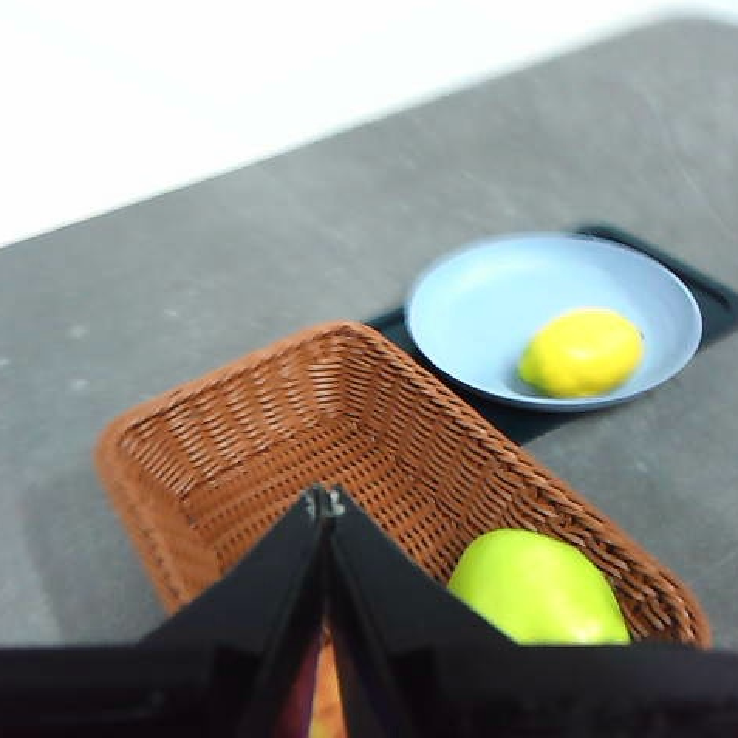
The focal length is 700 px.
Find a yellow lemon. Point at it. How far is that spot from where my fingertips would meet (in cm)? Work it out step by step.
Where the fingertips would meet: at (323, 509), depth ≈ 13.3 cm
Yellow lemon: at (585, 351), depth ≈ 44.2 cm
Forward = object depth - fingertip depth = 44.2 - 13.3 = 30.9 cm
Right of the fingertips ≈ 16.4 cm
Down from the fingertips ≈ -3.7 cm
Distance = sqrt(forward^2 + right^2 + down^2) = sqrt(30.9^2 + 16.4^2 + (-3.7)^2) = 35.2 cm
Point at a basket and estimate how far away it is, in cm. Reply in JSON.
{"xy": [205, 463], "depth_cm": 45.3}
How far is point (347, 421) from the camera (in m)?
0.481
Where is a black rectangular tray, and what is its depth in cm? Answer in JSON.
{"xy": [723, 305], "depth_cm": 53.9}
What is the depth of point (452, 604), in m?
0.087
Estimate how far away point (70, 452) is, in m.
0.498
